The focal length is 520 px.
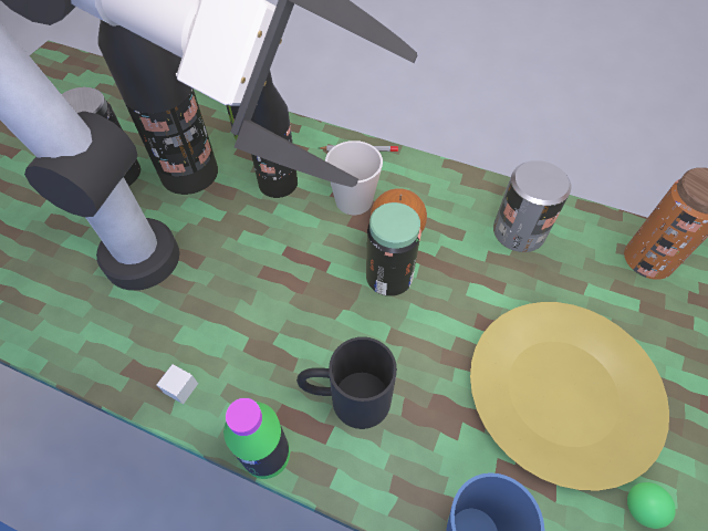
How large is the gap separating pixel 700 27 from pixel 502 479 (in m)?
2.416

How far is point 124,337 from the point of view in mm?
654

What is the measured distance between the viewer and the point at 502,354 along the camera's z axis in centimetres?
63.1

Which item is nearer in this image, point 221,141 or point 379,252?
point 379,252

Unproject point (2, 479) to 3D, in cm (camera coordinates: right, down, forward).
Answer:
(-80.6, 49.1, 119.4)

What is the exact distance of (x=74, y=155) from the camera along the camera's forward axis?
0.521 metres

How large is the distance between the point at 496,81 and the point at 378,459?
1726mm

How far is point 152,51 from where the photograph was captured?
1.932 feet

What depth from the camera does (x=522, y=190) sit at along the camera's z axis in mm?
640

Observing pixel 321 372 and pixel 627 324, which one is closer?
pixel 321 372

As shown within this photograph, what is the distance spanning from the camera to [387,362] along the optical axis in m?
0.557

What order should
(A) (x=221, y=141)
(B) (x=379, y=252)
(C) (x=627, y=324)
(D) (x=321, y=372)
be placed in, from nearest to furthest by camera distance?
1. (D) (x=321, y=372)
2. (B) (x=379, y=252)
3. (C) (x=627, y=324)
4. (A) (x=221, y=141)

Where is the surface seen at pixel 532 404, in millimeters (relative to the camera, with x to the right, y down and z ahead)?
(207, 161, 603)

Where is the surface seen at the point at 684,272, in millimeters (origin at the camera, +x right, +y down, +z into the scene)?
(447, 10, 705)

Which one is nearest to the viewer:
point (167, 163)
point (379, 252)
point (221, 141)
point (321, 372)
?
point (321, 372)

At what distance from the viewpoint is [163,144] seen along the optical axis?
2.278 feet

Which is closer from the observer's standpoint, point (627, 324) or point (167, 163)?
point (627, 324)

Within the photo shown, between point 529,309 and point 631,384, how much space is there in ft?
0.464

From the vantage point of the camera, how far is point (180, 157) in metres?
0.719

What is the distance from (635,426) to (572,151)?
1.371m

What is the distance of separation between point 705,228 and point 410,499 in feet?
1.481

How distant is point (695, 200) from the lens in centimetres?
57.8

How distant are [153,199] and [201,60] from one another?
0.443m
